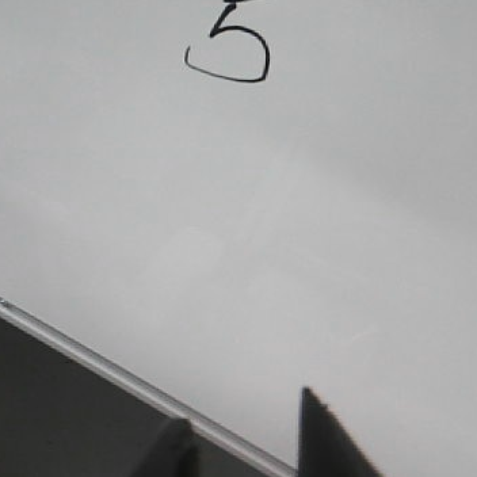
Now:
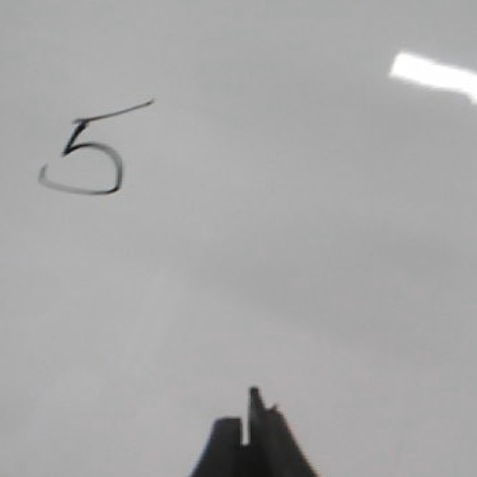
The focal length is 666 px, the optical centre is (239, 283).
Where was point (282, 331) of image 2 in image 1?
[417, 245]
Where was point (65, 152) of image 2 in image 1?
[213, 33]
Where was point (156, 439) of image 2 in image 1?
[274, 331]
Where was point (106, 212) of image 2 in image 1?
[248, 101]
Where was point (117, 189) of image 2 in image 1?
[262, 78]
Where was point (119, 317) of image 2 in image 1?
[251, 211]
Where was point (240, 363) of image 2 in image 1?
[368, 271]
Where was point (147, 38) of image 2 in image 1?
out of view
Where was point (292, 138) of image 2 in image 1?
[462, 37]
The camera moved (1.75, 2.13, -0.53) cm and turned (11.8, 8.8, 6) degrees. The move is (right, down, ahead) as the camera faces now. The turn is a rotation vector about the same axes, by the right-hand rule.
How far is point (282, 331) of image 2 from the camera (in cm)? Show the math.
In image 1: (417, 245)
Lens distortion: small
With the camera's turn undone = (417, 245) rotated by (-11.8, -8.8, -6) degrees = (314, 369)
Parallax in y = 369 - 331 = 38 px
Pixels from centre = 369 - 283 = 86 px
Depth = (focal length · move down - pixels from centre · move ahead) / parallax = (666 · 2.13 - 86 · (-0.53)) / 38 = (1418.58 - (-45.58)) / 38 = 1464.16 / 38 = 38.5 cm
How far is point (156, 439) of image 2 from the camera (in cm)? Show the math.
In image 1: (274, 331)
Lens distortion: small
With the camera's turn undone = (274, 331) rotated by (-11.8, -8.8, -6) degrees = (183, 475)
Parallax in y = 475 - 439 = 36 px
Pixels from centre = 475 - 283 = 192 px
Depth = (focal length · move down - pixels from centre · move ahead) / parallax = (666 · 2.13 - 192 · (-0.53)) / 36 = (1418.58 - (-101.76)) / 36 = 1520.34 / 36 = 42.2 cm
